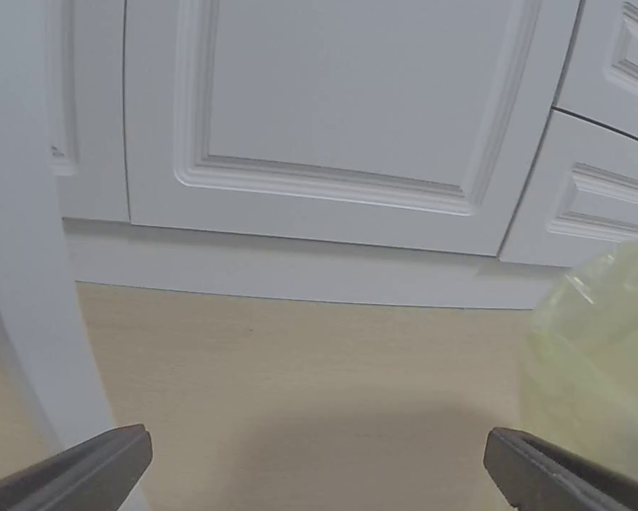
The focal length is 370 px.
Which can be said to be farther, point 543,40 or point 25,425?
point 543,40

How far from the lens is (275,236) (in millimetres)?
373

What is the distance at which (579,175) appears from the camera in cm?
36.9

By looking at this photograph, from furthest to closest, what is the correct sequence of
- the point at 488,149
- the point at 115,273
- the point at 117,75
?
the point at 115,273, the point at 488,149, the point at 117,75

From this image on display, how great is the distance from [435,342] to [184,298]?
28.5 centimetres

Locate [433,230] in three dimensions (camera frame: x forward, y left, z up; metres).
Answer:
(0.388, -0.123, 0.026)

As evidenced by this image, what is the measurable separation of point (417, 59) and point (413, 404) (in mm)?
307

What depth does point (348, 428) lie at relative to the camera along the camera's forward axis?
29.0 centimetres

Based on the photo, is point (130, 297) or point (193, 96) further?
point (130, 297)

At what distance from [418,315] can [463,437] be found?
0.171 m

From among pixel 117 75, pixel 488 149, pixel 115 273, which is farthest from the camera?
pixel 115 273

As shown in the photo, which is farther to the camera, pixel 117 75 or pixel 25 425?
pixel 117 75

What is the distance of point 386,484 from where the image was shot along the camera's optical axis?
24.7cm

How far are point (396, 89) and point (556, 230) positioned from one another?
0.270m

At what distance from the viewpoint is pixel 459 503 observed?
23.7 centimetres

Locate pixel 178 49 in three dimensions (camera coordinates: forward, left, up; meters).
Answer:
(0.267, 0.114, 0.167)

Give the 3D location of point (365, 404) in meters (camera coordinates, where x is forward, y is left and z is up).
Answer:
(0.314, -0.041, -0.132)

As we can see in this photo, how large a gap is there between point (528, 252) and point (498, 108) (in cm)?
18.9

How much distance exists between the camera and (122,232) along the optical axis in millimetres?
352

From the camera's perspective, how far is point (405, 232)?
0.385m

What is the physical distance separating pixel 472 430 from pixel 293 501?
17.3 centimetres

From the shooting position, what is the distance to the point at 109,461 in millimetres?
71

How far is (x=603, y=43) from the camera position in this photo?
28.9 centimetres
